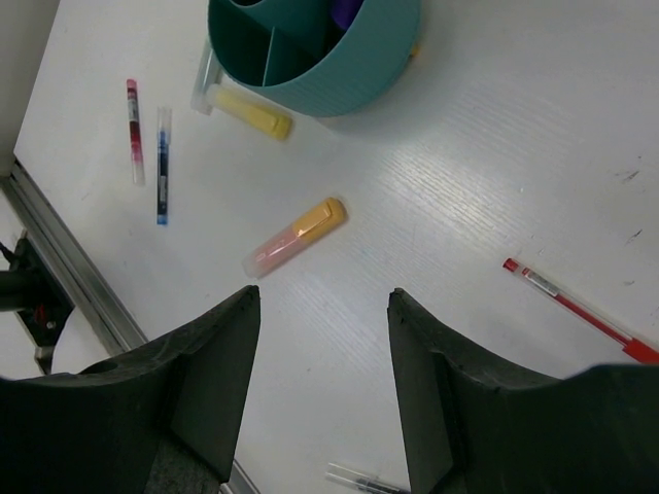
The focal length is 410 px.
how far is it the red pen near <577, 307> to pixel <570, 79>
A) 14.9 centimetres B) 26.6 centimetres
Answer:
A
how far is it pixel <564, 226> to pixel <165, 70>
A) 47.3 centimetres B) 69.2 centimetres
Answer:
A
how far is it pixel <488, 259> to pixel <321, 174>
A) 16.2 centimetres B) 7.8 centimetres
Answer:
A
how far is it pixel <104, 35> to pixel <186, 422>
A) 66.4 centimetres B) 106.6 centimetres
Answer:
A
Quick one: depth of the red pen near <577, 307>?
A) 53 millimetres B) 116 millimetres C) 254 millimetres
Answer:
C
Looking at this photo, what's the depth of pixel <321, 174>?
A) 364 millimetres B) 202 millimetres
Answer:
A
